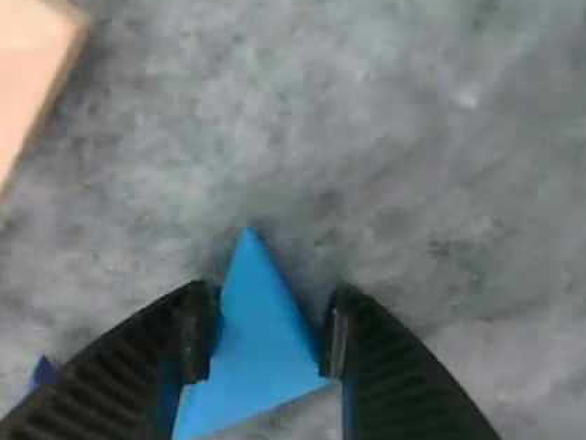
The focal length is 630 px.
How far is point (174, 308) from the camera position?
0.361 feet

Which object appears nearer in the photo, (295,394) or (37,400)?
(37,400)

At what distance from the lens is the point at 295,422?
135mm

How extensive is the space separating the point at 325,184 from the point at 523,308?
0.046m

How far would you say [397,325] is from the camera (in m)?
0.112

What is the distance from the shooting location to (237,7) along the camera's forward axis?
9.7 centimetres

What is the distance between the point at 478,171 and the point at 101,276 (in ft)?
0.232

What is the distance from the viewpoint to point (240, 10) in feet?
0.321

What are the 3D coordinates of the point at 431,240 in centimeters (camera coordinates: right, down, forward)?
(2.5, 0.4, 11.8)

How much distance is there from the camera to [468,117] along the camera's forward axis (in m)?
0.108

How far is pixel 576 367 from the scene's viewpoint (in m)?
0.132

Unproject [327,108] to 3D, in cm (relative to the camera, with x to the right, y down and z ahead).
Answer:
(0.6, -1.9, 10.6)

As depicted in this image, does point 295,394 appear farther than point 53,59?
Yes

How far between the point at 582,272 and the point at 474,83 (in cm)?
4.3

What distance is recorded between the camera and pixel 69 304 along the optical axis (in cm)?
12.0

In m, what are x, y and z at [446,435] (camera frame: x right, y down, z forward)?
(0.021, 0.030, 0.091)

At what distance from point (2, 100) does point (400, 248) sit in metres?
0.072

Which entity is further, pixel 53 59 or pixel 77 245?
pixel 77 245

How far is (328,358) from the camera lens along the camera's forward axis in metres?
0.113

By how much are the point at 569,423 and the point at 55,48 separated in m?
0.124

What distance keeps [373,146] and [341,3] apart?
0.024 m
